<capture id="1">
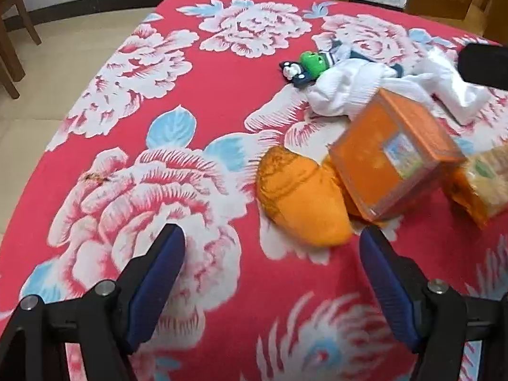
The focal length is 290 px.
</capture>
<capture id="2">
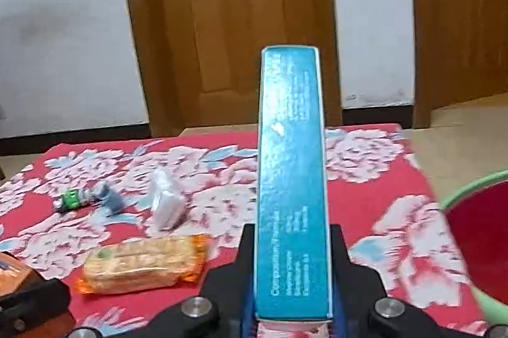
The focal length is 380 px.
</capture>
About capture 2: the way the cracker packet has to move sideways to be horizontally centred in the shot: right.
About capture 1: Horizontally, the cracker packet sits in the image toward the right.
